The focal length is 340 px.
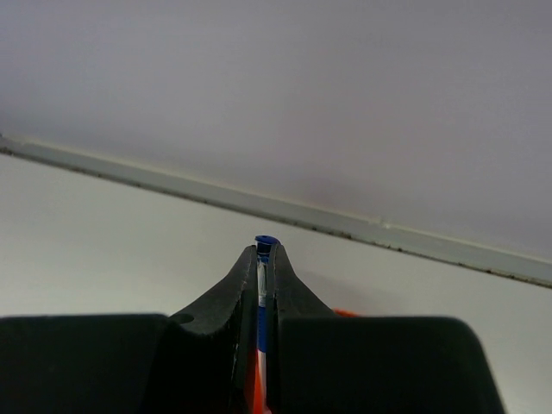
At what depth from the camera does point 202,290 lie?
35.6cm

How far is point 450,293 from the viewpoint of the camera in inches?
13.28

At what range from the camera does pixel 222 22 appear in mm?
257

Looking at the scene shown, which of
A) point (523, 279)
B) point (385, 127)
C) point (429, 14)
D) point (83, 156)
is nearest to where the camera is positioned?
point (429, 14)

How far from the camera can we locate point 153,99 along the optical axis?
348 mm

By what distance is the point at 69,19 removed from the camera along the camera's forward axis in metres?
0.302

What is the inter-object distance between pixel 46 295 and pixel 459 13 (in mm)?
448

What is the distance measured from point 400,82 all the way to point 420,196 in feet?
0.416

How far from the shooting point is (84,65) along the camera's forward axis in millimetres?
342

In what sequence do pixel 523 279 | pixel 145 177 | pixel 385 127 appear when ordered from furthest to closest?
pixel 145 177
pixel 523 279
pixel 385 127

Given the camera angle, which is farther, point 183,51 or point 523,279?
point 523,279

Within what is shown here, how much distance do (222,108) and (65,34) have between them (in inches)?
6.33

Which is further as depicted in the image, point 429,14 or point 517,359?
point 517,359

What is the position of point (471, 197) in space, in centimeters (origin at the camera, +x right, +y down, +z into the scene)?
(18.0, -1.2, 31.5)

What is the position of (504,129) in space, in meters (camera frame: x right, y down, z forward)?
(0.171, -0.060, 0.254)

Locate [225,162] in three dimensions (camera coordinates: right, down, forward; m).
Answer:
(-0.060, -0.054, 0.393)

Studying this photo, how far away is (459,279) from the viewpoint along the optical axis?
0.346 metres

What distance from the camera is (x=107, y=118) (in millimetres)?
398

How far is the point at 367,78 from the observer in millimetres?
256

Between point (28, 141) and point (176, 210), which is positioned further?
point (28, 141)

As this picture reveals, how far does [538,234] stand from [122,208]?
45.8cm

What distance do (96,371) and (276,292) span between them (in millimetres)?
65

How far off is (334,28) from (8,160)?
19.93 inches
